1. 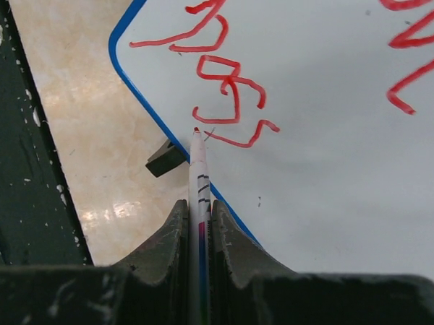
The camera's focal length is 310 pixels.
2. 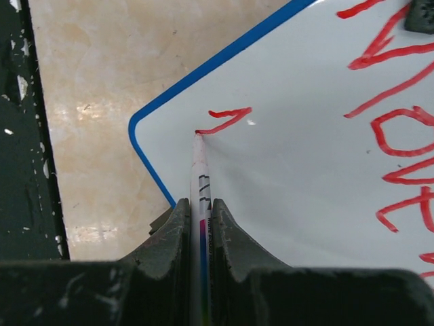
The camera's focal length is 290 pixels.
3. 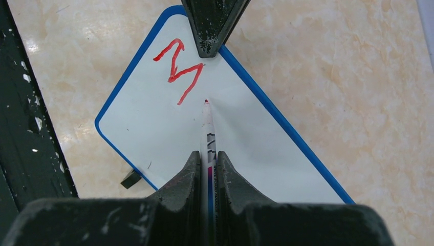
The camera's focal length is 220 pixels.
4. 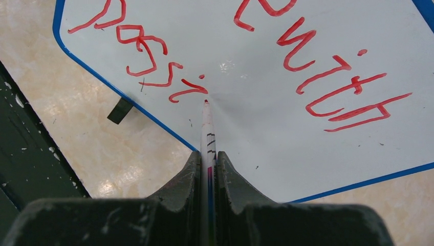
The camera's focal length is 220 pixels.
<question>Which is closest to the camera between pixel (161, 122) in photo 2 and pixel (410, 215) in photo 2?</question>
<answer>pixel (410, 215) in photo 2</answer>
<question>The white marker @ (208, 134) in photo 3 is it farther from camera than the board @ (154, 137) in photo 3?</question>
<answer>no</answer>
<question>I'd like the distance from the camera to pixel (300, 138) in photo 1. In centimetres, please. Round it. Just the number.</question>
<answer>17</answer>
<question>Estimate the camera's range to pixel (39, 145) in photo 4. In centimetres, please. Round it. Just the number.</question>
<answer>24</answer>
